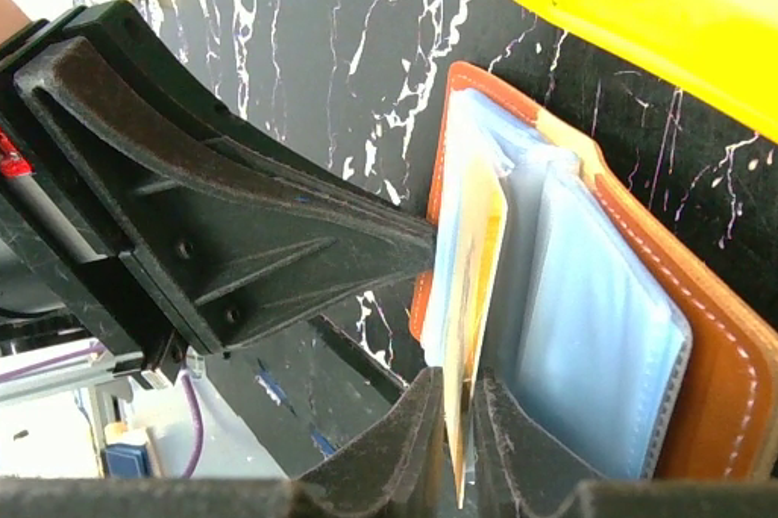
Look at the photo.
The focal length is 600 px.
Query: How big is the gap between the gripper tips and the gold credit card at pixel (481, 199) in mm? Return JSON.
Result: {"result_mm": 45}
